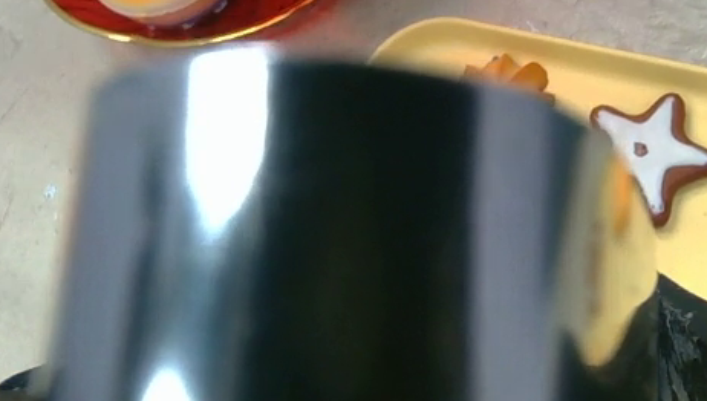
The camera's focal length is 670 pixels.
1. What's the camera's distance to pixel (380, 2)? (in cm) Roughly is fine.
30
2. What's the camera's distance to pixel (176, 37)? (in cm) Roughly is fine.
31
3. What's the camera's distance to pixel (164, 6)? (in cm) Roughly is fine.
30
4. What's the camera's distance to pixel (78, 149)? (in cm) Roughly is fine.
35
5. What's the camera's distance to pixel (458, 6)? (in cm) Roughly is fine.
29
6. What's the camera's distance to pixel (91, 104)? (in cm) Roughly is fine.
35
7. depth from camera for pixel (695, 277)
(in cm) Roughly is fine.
22
